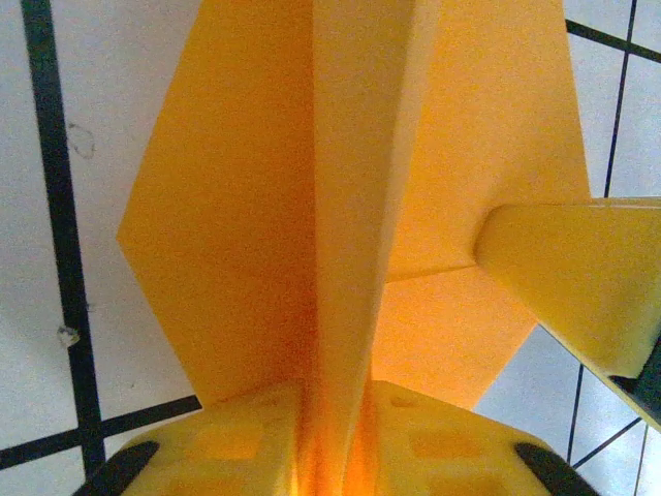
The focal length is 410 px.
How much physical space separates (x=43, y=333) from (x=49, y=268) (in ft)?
0.04

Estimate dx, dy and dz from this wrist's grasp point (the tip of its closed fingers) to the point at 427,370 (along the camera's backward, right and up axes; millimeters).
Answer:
(-14, 25, 3)

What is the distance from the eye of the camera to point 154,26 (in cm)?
7.4

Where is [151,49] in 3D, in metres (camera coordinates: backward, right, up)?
(-0.074, -0.033, 0.037)

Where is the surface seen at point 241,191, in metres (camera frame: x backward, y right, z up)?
(-0.084, -0.018, 0.012)

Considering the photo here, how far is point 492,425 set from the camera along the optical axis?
69mm

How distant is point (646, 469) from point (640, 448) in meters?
0.03

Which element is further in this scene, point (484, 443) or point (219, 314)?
point (219, 314)

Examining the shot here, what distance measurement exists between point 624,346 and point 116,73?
104 mm

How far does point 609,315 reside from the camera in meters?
0.07

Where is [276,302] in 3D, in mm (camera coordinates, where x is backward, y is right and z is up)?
(-90, -12, -11)

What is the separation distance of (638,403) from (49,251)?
0.359 ft

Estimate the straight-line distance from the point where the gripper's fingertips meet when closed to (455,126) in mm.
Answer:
69

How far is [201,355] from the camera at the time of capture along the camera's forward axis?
87mm

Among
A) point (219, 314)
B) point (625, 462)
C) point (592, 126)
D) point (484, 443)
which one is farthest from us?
point (625, 462)

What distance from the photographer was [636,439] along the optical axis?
0.25m

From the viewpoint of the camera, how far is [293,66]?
8.5 cm

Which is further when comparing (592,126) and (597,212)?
(592,126)

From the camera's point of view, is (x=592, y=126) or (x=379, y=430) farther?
(x=592, y=126)

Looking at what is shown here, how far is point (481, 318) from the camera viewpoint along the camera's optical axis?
0.356ft

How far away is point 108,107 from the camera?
2.85 inches

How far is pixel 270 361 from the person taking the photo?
0.302 ft

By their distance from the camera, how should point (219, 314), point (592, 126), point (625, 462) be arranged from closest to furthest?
1. point (219, 314)
2. point (592, 126)
3. point (625, 462)

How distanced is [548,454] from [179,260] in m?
0.07

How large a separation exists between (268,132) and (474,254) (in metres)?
0.06

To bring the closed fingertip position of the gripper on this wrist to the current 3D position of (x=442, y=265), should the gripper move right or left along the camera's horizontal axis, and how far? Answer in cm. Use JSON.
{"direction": "right", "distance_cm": 2.7}

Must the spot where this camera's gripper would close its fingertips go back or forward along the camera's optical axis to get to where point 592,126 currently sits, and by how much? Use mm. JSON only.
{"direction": "forward", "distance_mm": 68}
